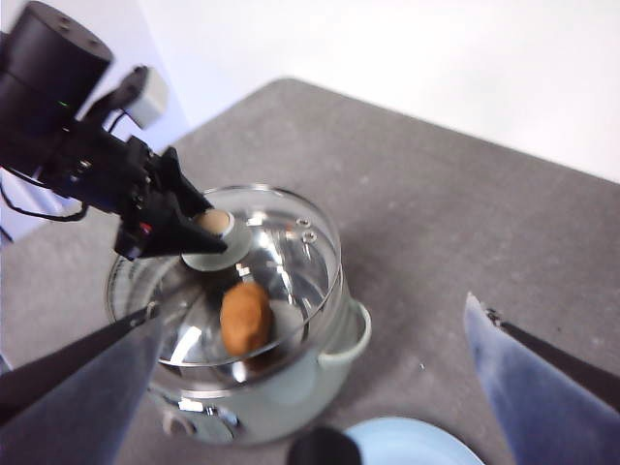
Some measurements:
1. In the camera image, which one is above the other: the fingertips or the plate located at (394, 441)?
The fingertips appear above the plate located at (394, 441) in the camera image.
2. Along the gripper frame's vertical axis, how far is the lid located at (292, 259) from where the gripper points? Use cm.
For the arm to point straight at the lid located at (292, 259), its up/down shift in the gripper's own frame is 15.5cm down.
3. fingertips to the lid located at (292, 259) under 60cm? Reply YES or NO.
YES.
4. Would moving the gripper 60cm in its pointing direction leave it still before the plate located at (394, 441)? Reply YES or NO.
NO.
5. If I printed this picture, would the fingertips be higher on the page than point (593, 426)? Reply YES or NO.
YES.
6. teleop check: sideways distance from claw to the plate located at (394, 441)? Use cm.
The off-center distance of the plate located at (394, 441) from the gripper centerline is 8.0cm right.
